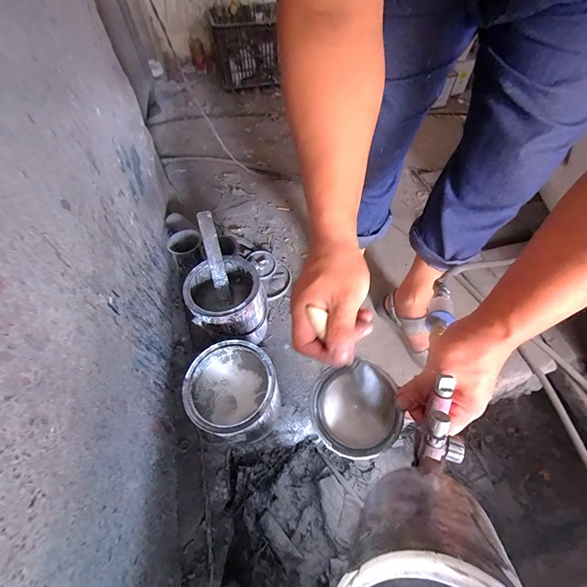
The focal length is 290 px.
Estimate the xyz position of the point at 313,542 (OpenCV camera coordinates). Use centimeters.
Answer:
(5.3, 64.6, 74.8)

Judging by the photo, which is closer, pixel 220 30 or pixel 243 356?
pixel 243 356

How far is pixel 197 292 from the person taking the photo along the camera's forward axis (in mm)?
714

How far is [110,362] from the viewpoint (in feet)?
1.430

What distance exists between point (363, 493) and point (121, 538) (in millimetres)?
620

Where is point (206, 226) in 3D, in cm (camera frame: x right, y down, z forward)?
(-19.3, -14.8, 63.7)

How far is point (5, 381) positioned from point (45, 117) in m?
0.367

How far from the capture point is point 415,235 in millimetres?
632

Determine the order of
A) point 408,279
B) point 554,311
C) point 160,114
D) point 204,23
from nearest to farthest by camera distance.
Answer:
point 554,311, point 408,279, point 160,114, point 204,23

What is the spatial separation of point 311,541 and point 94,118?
1.097 metres

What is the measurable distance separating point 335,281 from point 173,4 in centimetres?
235.4

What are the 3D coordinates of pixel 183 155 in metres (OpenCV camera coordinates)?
(-0.512, -0.642, 1.343)

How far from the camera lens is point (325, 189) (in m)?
0.271

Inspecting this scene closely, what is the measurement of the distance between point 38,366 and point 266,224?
0.830 metres

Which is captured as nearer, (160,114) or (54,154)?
(54,154)

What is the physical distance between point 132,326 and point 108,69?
680mm

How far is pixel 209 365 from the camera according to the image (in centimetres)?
60.0

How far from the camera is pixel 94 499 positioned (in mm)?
342

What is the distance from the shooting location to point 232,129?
1.434 m

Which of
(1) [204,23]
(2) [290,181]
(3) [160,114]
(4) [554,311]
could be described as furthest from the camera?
(1) [204,23]

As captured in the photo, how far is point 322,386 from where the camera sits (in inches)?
13.48

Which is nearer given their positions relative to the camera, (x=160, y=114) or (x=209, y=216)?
(x=209, y=216)

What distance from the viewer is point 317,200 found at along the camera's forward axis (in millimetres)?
273
